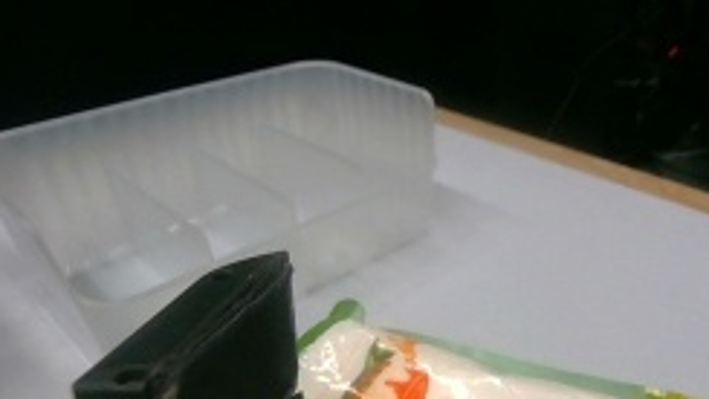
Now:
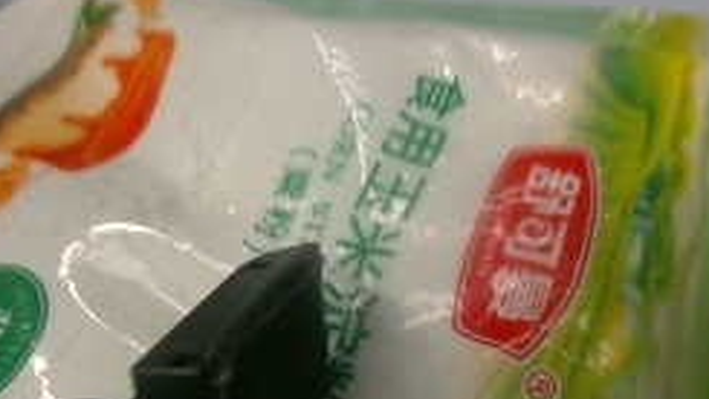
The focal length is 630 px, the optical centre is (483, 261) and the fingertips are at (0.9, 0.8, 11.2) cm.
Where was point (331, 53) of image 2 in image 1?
[512, 396]
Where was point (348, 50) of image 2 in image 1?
[520, 395]
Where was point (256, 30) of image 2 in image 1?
[471, 377]
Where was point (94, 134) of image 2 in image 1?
out of view
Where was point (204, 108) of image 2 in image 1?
out of view
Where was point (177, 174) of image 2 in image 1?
out of view
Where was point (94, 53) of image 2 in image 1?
[379, 376]
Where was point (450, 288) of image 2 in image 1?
out of view
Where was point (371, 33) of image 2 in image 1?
[530, 386]
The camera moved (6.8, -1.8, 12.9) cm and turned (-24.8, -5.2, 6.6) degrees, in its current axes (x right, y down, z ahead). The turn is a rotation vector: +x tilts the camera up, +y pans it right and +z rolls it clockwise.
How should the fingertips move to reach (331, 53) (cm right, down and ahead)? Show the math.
Same point in image 1: (512, 396)
Lens distortion: small
With the camera's turn undone = (512, 396) rotated by (24.8, 5.2, -6.6) degrees = (570, 112)
Parallax in x = 570 − 331 = 239 px
Pixels from centre = 570 − 483 = 87 px
Depth = (focal length × move right − pixels from centre × move ahead) / parallax = (630 × 6.8 − 87 × 12.9) / 239 = (4284 − 1122.3) / 239 = 3161.7 / 239 = 13.2 cm
Right of the camera = (x − centre x) × depth / focal length = (331 − 483) × 13.2 / 630 = -3.2 cm
Down from the camera = (y − centre y) × depth / focal length = (53 − 261) × 13.2 / 630 = -4.4 cm
From the fingertips = (right, down, depth) − fingertips = (-3.2, -4.4, 13.2) − (0.9, 0.8, 11.2) = (-4.1, -5.2, 2.0) cm
Would the fingertips close on that exact spot? no
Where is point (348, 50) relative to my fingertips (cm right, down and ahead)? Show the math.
Same point in image 1: (520, 395)
Lens distortion: small
With the camera's turn undone = (520, 395) rotated by (24.8, 5.2, -6.6) degrees = (578, 110)
Parallax in x = 578 − 348 = 230 px
Pixels from centre = 578 − 483 = 95 px
Depth = (focal length × move right − pixels from centre × move ahead) / parallax = (630 × 6.8 − 95 × 12.9) / 230 = (4284 − 1225.5) / 230 = 3058.5 / 230 = 13.3 cm
Right of the camera = (x − centre x) × depth / focal length = (348 − 483) × 13.3 / 630 = -2.9 cm
Down from the camera = (y − centre y) × depth / focal length = (50 − 261) × 13.3 / 630 = -4.5 cm
From the fingertips = (right, down, depth) − fingertips = (-2.9, -4.5, 13.3) − (0.9, 0.8, 11.2) = (-3.8, -5.3, 2.1) cm
Would the fingertips close on that exact spot? no
